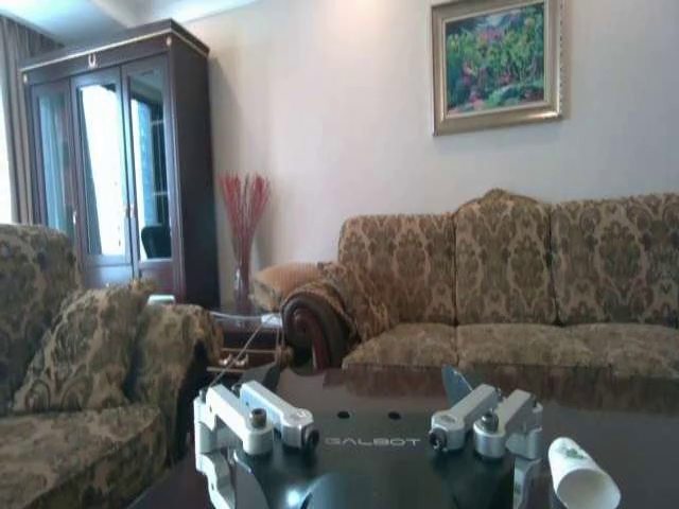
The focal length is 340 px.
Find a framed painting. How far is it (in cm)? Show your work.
Position in the image: (495, 48)
Edge pixels: (433, 68), (560, 64)
Apparent span = sqrt((560 - 433)**2 + (68 - 64)**2) = 127 px
Real span ~ 79.0 cm
Depth = focal length * real span / apparent span = 340 * 79.0 / 127 = 211.5 cm
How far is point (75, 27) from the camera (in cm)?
301.4
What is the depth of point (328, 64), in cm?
262.1
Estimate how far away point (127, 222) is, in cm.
268.0
